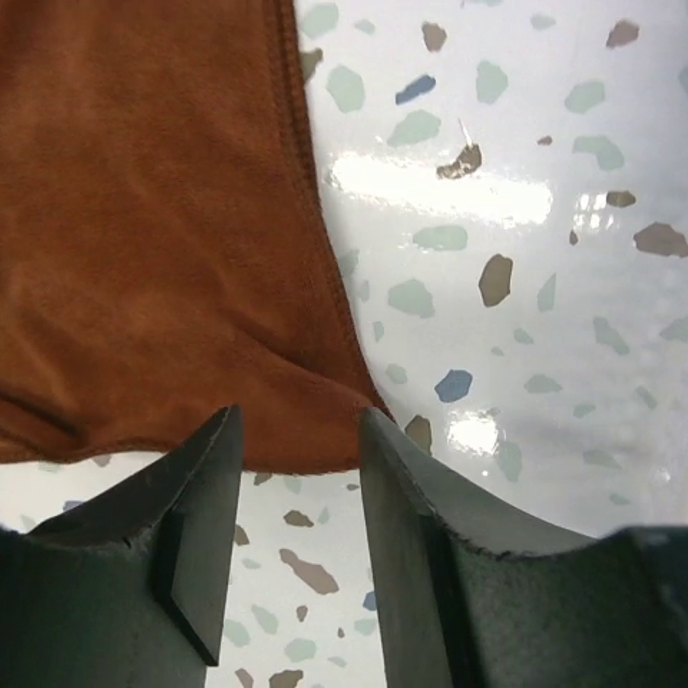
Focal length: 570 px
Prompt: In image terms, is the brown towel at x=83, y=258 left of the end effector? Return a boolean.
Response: true

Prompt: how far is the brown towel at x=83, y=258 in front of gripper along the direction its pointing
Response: 10.8 centimetres

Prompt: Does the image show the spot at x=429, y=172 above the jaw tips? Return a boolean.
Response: true

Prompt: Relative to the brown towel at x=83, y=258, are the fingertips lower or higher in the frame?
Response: lower

